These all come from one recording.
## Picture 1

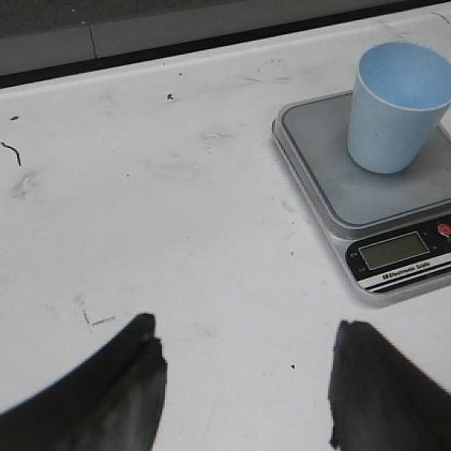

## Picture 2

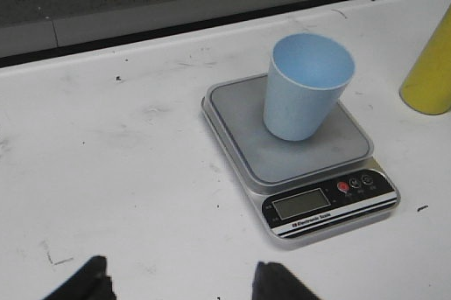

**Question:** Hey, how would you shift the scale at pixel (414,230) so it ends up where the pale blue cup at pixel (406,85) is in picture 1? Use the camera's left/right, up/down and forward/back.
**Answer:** 0.8 cm to the left / 11.7 cm up / 0.5 cm back

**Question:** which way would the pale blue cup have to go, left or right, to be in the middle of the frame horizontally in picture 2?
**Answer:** left

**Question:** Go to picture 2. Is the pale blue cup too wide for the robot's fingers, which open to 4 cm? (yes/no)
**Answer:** yes

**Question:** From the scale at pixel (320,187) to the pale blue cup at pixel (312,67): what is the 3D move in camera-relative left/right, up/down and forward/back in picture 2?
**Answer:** 1.0 cm to the left / 11.8 cm up / 0.6 cm back

